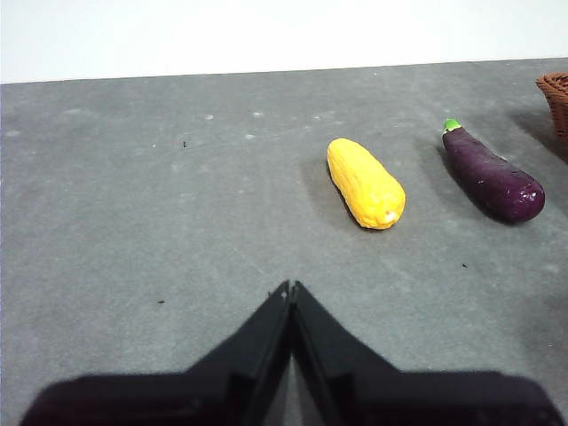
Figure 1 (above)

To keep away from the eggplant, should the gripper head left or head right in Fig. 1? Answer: left
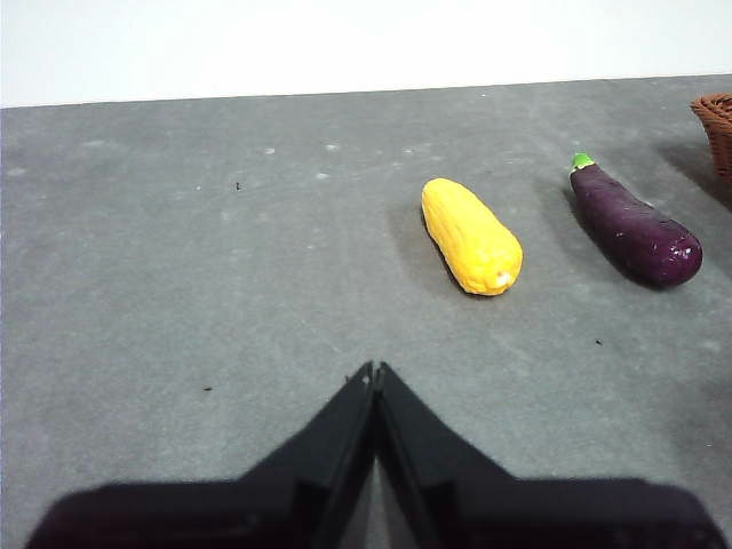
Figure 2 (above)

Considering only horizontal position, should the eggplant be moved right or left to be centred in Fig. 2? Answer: left
